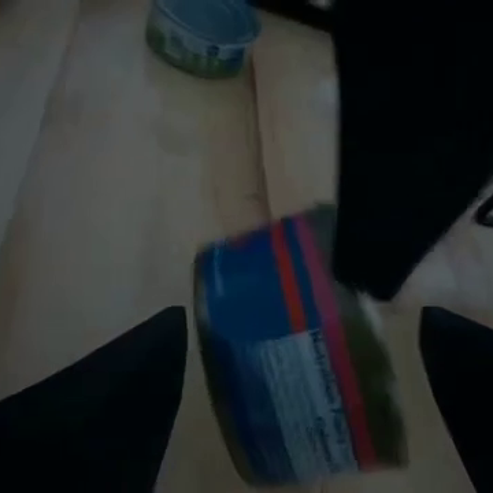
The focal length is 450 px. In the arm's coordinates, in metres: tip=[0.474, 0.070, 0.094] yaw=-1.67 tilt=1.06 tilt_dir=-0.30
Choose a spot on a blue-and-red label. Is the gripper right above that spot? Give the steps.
Blue-and-red label: pixel (286, 363)
Spot straight below the gripper: (305, 325)
Error right in the picture ≈ -0.004 m
Error up in the picture ≈ -0.009 m
Picture right, in the arm's axes = (cos(yaw), sin(yaw)) = (cos(-1.67), sin(-1.67)) = (-0.099, -0.995)
Picture up, in the arm's axes = (-sin(yaw), cos(yaw)) = (0.995, -0.099)
Move = error right × picture right + error up × picture up = -0.004 × (-0.099, -0.995) + (-0.009) × (0.995, -0.099) = (-0.009, 0.005) m
Goal = tip + move = (0.474, 0.070) + (-0.009, 0.005) = (0.465, 0.075) m
Length of the move = √((-0.009)² + 0.005²) = 0.010 m
Lined up (within 0.02 m)? 0.010 < 0.02, so yes
